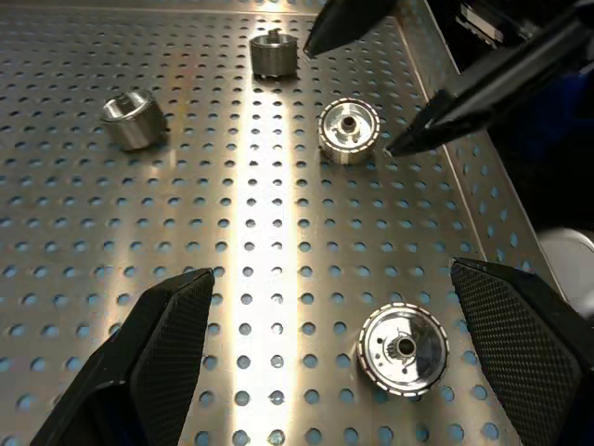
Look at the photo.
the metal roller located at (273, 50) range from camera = 26.1 cm
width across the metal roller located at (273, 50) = 3.3 cm
